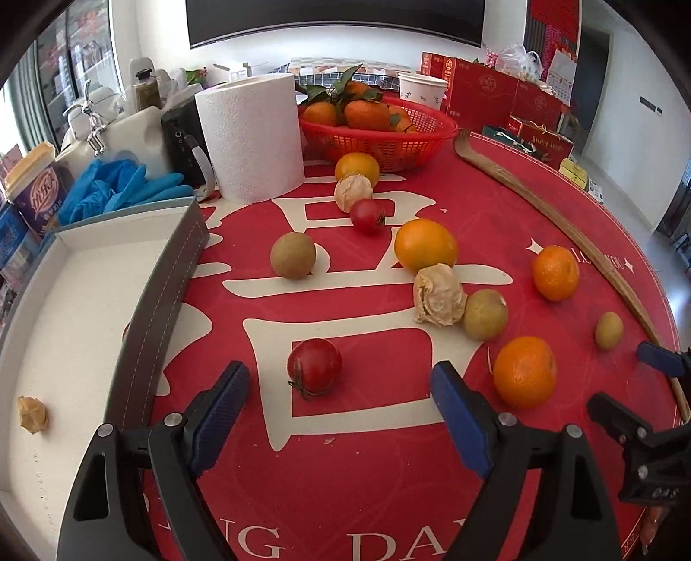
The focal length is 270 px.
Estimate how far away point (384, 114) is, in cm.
18.9
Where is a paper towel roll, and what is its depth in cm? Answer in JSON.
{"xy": [253, 138], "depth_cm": 15.9}
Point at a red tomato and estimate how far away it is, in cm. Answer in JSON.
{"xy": [314, 367], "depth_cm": 10.2}
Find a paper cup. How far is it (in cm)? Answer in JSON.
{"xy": [421, 89], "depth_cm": 26.0}
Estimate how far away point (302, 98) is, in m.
0.210
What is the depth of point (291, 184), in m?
0.207
